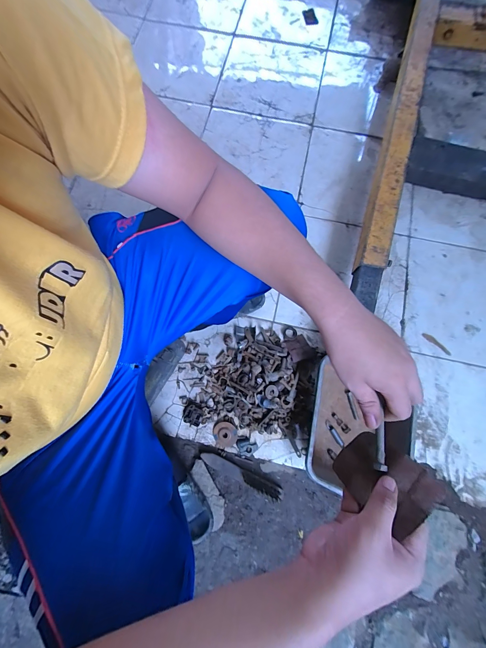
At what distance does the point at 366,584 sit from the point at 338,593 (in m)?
0.026

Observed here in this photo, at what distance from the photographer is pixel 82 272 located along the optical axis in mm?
274

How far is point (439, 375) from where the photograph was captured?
0.816 meters

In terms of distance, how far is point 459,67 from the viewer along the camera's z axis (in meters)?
1.084

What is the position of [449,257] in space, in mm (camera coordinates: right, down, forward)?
(689, -221, 909)

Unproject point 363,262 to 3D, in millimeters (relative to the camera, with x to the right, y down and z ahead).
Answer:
(327, -168, 743)

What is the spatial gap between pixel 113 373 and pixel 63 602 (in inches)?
9.82

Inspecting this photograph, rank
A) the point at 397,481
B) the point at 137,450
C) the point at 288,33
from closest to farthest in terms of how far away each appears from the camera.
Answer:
the point at 397,481, the point at 137,450, the point at 288,33

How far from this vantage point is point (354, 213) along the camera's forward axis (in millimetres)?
939

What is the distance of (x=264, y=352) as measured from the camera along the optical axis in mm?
812

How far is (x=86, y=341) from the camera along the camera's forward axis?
30.8 centimetres

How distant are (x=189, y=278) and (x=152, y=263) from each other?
61 mm

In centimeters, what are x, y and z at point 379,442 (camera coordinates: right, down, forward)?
(15.6, 13.5, 31.2)

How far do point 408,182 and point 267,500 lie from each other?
1134 millimetres

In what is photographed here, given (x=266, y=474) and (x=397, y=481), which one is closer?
(x=397, y=481)

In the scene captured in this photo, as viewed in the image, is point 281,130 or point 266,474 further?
point 281,130

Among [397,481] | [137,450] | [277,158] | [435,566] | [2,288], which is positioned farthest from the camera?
[277,158]

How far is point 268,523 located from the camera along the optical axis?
28.77 inches

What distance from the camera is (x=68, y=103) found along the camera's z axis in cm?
19.0

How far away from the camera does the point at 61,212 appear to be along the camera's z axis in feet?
0.807

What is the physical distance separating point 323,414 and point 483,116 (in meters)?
1.269

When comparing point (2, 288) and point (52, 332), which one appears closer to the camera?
point (2, 288)

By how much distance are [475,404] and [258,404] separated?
63.0 cm
